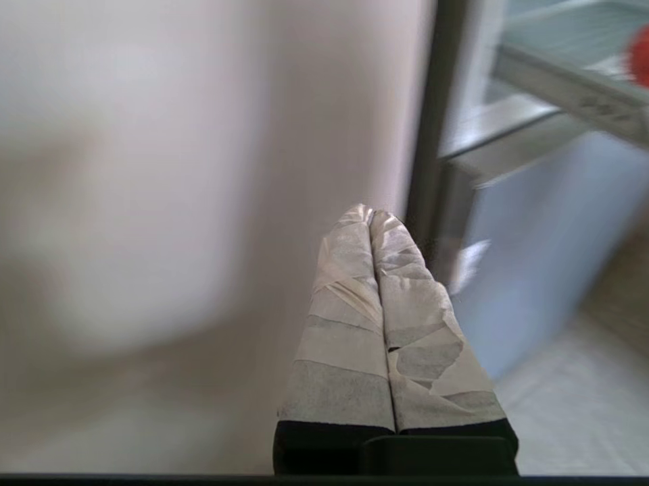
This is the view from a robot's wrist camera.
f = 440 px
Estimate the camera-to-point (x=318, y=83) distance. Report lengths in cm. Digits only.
37
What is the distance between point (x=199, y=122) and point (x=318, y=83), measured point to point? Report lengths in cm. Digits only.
10
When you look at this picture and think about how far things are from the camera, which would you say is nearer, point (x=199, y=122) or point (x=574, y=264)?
point (x=199, y=122)
